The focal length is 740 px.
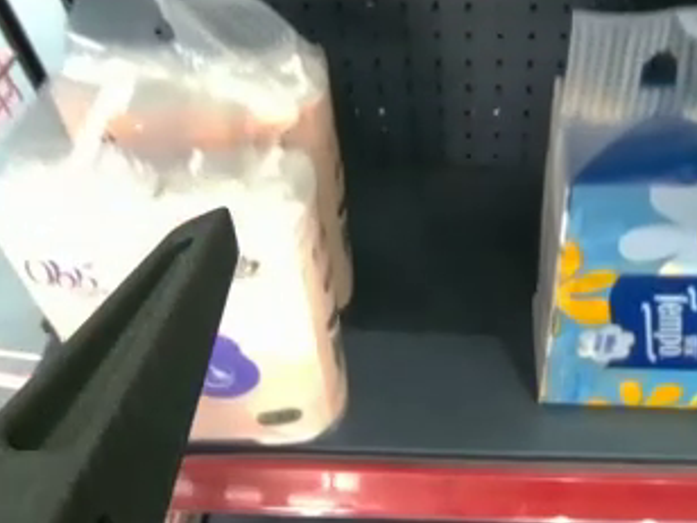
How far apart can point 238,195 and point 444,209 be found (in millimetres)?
279

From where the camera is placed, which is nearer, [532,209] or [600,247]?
[600,247]

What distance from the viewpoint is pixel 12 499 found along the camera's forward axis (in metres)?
0.076

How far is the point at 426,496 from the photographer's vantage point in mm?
483

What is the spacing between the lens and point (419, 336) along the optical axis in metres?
0.535

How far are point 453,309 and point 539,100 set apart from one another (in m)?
0.192

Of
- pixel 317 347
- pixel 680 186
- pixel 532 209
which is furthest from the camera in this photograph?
pixel 532 209

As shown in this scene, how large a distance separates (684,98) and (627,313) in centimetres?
12.2

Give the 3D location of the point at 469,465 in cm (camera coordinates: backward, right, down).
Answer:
(-47.5, 7.9, 13.2)

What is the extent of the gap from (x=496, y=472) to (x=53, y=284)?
0.281 meters

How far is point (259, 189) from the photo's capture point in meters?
0.373

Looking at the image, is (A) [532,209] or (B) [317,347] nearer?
(B) [317,347]

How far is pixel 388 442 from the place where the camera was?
1.584 feet

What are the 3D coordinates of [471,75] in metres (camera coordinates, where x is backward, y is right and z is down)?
(-0.592, 0.100, -0.149)

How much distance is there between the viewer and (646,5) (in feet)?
1.723

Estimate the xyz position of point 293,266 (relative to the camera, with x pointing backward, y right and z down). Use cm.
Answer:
(-39.3, -2.7, 0.3)

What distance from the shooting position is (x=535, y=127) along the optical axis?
61.7 cm

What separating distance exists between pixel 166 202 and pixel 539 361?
0.248 metres

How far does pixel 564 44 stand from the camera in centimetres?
55.7

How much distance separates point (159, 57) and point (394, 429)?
27.1 centimetres

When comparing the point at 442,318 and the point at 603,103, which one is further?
the point at 442,318

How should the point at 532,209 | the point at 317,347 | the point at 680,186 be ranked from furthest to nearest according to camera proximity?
the point at 532,209, the point at 317,347, the point at 680,186

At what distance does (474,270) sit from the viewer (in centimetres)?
57.0
